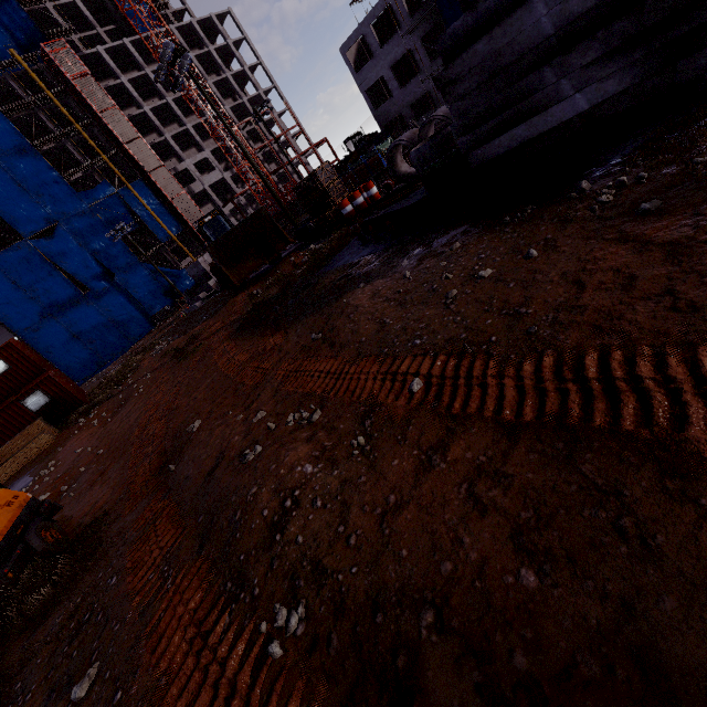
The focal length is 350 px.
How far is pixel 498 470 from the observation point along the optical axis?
7.84ft

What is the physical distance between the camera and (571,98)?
5793 mm

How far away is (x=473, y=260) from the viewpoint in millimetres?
5164

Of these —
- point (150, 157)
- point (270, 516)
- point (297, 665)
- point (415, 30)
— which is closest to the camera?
point (297, 665)

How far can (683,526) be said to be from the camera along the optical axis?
5.21 ft

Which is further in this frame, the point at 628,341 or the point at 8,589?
the point at 8,589

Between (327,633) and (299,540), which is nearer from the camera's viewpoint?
(327,633)

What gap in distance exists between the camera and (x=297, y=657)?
7.12ft

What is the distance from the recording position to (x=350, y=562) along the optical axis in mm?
2426

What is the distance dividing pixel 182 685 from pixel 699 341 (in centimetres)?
412

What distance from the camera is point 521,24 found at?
221 inches

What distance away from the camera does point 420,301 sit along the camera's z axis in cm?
506

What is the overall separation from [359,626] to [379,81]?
172 ft

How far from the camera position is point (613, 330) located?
2.79 meters

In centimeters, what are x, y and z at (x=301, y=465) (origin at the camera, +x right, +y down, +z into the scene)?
(-49, 104, 329)

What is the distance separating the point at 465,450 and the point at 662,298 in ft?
6.42

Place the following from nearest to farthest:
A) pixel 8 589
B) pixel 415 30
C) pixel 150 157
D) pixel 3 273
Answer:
pixel 8 589 → pixel 415 30 → pixel 3 273 → pixel 150 157

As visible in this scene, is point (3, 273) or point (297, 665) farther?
point (3, 273)

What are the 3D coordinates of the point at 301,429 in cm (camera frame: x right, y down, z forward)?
(-61, 88, 409)

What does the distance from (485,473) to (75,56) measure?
215 feet

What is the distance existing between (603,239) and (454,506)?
333 centimetres

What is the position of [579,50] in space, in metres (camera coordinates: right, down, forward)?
(3.42, -4.59, 5.36)

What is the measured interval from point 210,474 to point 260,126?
7170 centimetres
